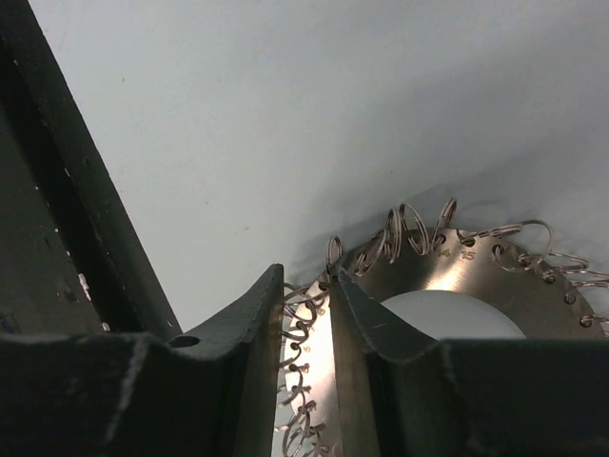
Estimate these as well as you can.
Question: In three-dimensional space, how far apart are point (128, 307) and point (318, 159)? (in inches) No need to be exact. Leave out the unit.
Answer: 5

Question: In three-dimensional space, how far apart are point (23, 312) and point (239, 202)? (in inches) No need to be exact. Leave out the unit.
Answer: 6

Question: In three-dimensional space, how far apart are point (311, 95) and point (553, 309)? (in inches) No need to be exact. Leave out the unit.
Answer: 5

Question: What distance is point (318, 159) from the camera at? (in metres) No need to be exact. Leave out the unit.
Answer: 0.16

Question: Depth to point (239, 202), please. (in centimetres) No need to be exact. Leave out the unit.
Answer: 18

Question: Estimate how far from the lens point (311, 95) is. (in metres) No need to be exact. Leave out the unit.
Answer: 0.16

